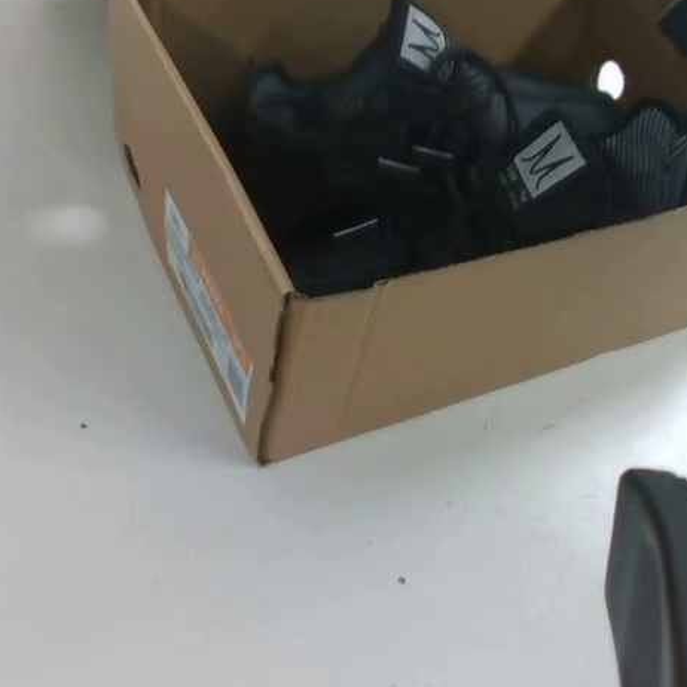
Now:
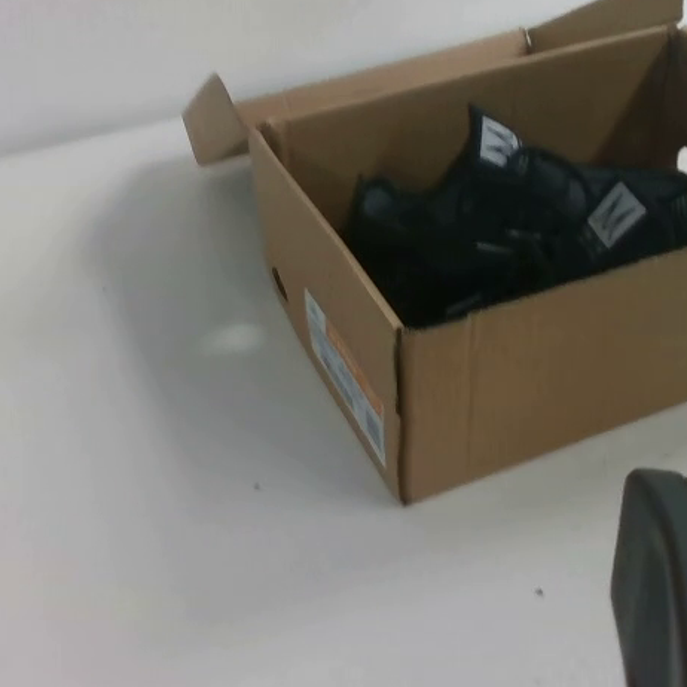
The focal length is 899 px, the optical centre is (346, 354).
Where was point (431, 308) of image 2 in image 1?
[316, 231]
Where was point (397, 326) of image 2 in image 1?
[287, 290]
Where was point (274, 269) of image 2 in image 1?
[126, 147]
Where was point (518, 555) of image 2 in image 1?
[383, 536]
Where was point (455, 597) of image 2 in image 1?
[310, 583]
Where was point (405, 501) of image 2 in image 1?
[263, 462]
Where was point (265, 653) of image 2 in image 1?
[82, 644]
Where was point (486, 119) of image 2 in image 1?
[414, 10]
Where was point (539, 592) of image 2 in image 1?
[401, 581]
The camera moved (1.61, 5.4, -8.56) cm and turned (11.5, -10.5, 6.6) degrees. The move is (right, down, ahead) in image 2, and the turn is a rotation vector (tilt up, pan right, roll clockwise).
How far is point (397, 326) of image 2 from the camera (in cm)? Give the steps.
In image 1: (287, 290)
Lens distortion: small
Corrected for the turn = (287, 290) rotated by (-11.5, 10.5, -6.6) degrees = (456, 469)
Parallax in y = 469 - 326 = 143 px
Pixels from centre = 469 - 354 = 115 px
Depth = (focal length * move down - pixels from centre * move ahead) / parallax = (899 * 5.4 - 115 * (-8.56)) / 143 = (4854.6 - (-984.4)) / 143 = 5839 / 143 = 40.8 cm
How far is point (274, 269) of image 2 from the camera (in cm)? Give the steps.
In image 1: (126, 147)
Lens distortion: small
Corrected for the turn = (126, 147) rotated by (-11.5, 10.5, -6.6) degrees = (287, 350)
Parallax in y = 350 - 269 = 81 px
Pixels from centre = 350 - 354 = -4 px
Depth = (focal length * move down - pixels from centre * move ahead) / parallax = (899 * 5.4 - (-4) * (-8.56)) / 81 = (4854.6 - 34.24) / 81 = 4820.36 / 81 = 59.5 cm
